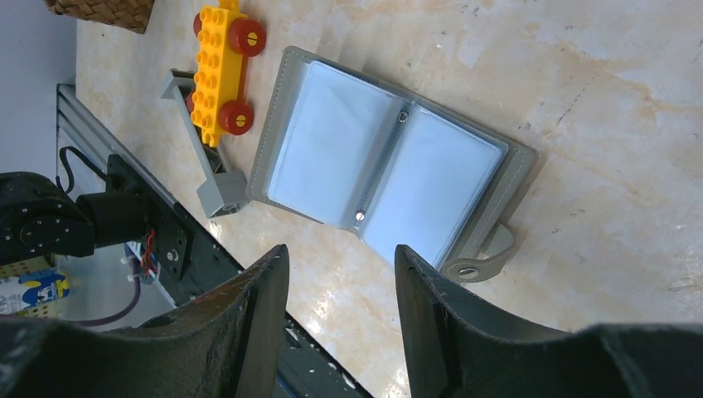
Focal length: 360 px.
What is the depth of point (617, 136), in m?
0.162
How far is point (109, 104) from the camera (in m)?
0.471
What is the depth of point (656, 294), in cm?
16.2
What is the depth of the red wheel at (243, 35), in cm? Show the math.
Real size ≈ 2.8 cm
Edges: (228, 30), (264, 43)
Size in the image = √((264 - 228)² + (43 - 30)²) = 38 px
Depth = focal length × real size / size in the image = 360 × 2.8 / 38 = 26.5 cm
